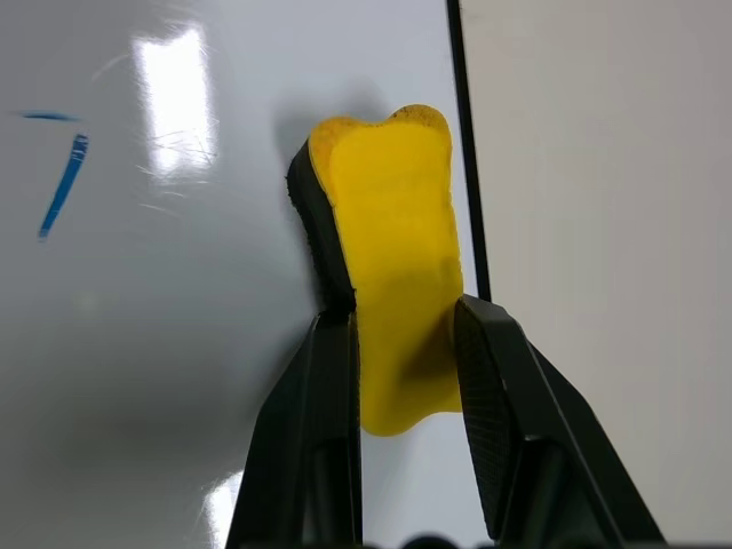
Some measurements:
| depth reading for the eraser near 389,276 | 3.7in |
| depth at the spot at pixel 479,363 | 3.0in |
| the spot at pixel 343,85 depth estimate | 4.1in |
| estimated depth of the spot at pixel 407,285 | 3.8in |
